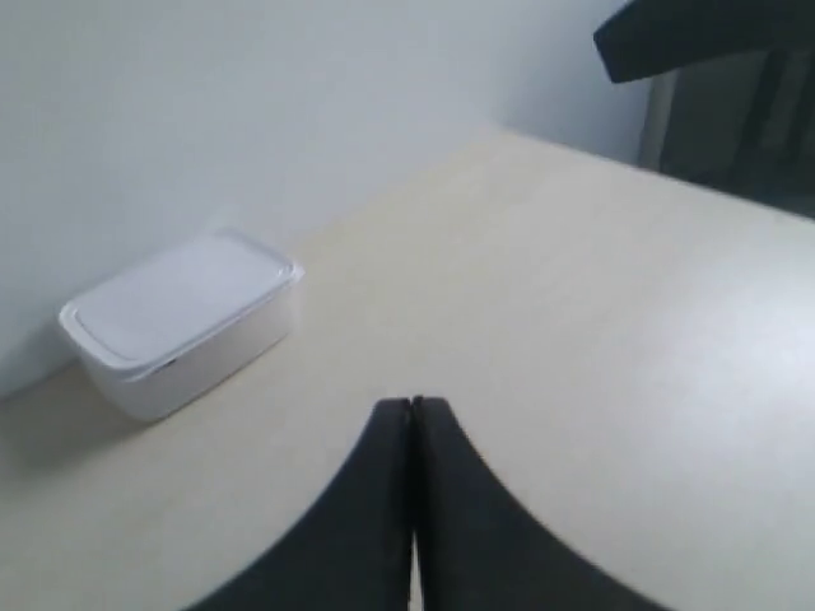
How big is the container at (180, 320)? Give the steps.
Real size ~ 18.8 cm
Edge pixels: (90, 375), (283, 257)
Size in pixels = sqrt((283 - 90)**2 + (375 - 257)**2) = 226 px
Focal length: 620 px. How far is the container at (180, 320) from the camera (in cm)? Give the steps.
Distance from the camera = focal length * real size / size in pixels = 620 * 18.8 / 226 = 51.6 cm
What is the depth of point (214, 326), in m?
0.515
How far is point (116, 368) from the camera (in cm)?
48.1
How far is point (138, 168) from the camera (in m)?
0.543
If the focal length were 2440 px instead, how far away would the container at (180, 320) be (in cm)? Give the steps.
Distance from the camera = focal length * real size / size in pixels = 2440 * 18.8 / 226 = 203.0 cm
